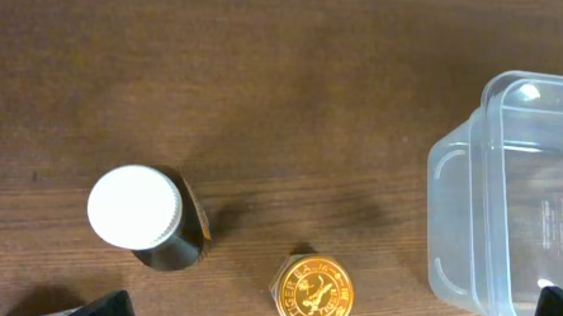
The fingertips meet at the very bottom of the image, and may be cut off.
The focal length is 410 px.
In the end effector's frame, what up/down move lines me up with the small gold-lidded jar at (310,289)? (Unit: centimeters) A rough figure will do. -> It's 8 cm down.
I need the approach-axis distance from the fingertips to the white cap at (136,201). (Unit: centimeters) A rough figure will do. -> 6 cm or so.
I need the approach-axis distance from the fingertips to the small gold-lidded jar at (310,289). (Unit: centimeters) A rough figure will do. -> 9 cm or so.
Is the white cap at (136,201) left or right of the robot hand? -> Left.
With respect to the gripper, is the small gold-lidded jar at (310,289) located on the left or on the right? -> Left, I think.
